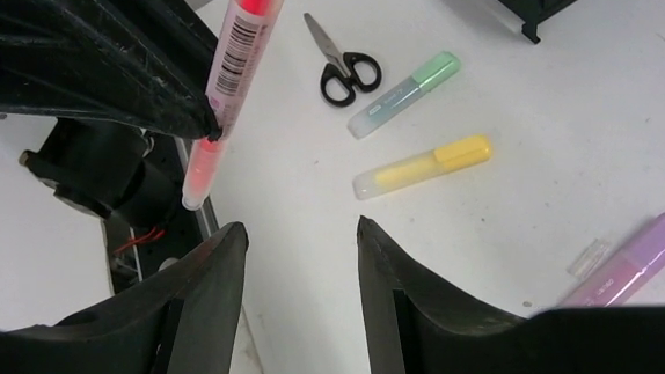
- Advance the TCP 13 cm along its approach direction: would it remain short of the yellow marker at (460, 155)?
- yes
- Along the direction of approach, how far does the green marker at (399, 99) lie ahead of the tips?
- 24.9 cm
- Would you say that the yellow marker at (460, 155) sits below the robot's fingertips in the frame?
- no
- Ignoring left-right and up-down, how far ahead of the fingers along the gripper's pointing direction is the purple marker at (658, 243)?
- 7.3 cm
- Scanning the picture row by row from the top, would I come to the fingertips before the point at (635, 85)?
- no
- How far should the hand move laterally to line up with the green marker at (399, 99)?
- right by 8.4 cm
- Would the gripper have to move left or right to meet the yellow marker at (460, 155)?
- right
